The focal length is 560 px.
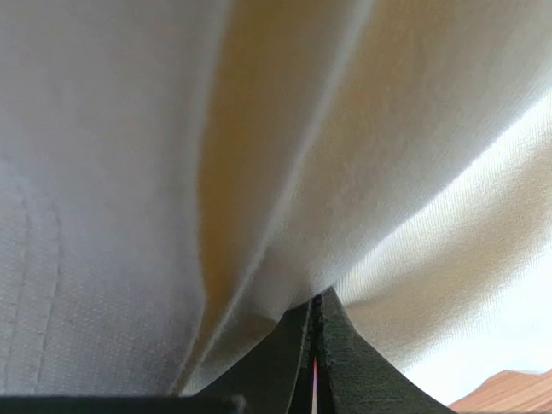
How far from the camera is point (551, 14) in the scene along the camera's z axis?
0.130m

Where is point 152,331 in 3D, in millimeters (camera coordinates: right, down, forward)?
(-32, 32, 145)

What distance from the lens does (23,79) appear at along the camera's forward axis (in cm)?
10.4

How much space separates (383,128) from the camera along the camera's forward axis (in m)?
0.133

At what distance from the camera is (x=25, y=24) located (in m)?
0.099

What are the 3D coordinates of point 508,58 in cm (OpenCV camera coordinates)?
(5.7, -3.6, 13.3)

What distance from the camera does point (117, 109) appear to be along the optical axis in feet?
0.368

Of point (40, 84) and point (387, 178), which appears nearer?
point (40, 84)

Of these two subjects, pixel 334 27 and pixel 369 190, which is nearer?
pixel 334 27

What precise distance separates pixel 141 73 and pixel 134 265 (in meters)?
0.046

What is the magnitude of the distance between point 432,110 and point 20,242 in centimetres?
9.9

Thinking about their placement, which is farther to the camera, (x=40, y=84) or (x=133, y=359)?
(x=133, y=359)

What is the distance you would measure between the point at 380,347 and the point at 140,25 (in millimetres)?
122

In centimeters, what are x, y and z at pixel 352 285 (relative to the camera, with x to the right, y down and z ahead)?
(2.3, 2.3, 16.1)

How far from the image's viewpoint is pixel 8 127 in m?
0.109

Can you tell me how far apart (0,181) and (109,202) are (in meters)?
0.021

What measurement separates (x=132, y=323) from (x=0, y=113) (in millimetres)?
60

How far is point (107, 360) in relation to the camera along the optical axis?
5.71 inches

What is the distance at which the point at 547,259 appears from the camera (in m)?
0.182

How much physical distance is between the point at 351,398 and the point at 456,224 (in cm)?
9.4

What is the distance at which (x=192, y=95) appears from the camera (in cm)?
11.5
